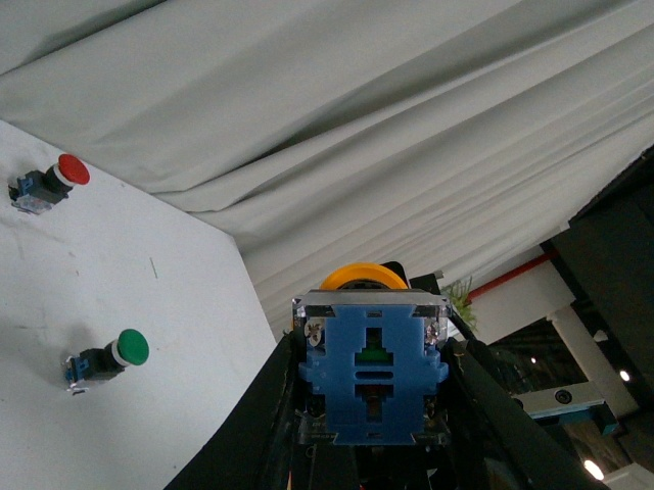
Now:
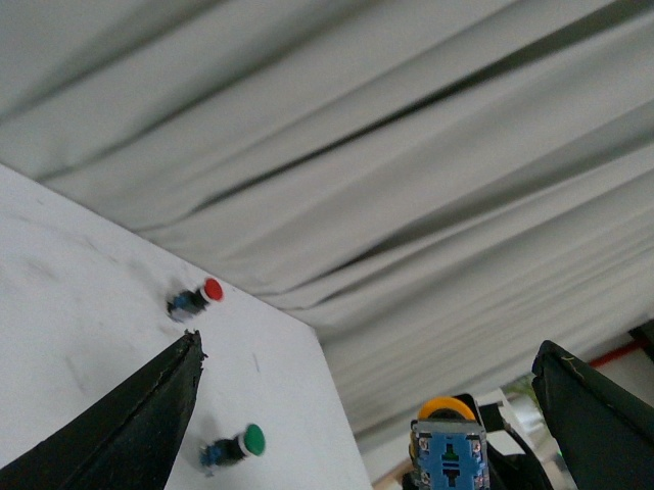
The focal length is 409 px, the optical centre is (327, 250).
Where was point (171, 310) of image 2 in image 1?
[16, 198]
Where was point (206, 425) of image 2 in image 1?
[76, 334]
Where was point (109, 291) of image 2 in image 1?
out of view
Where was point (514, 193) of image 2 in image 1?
[449, 73]
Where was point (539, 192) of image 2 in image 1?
[475, 72]
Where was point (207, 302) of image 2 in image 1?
[69, 187]
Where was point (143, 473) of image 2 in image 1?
on the gripper
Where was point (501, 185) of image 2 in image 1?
[435, 62]
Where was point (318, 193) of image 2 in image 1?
[211, 47]
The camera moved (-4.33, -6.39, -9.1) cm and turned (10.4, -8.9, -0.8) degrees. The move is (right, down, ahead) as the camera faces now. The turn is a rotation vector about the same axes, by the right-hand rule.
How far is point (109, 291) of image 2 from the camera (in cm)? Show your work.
In image 1: out of view, so can't triangulate
Depth by eye ≈ 50.3 cm
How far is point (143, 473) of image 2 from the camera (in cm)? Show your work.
In image 1: it moves with the camera, so can't triangulate
Depth by eye ≈ 7.6 cm
